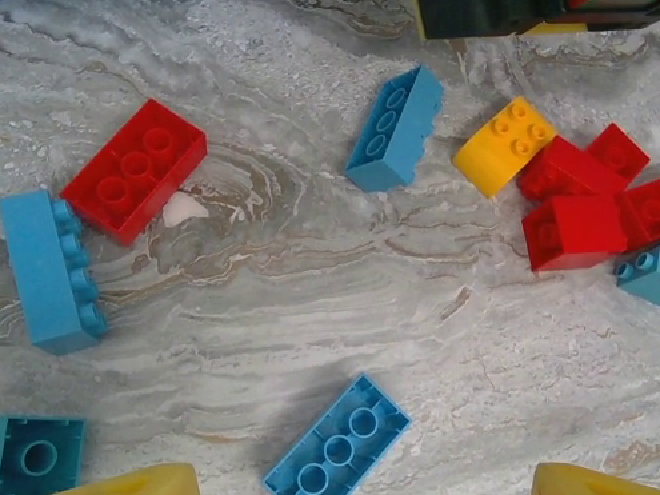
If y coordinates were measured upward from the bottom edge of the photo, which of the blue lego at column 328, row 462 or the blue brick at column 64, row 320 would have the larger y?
the blue brick
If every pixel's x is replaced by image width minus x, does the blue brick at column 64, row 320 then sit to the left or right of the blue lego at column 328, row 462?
right
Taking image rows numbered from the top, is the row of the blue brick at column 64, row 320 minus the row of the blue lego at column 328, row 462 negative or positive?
negative
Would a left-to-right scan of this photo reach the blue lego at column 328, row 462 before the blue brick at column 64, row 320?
no
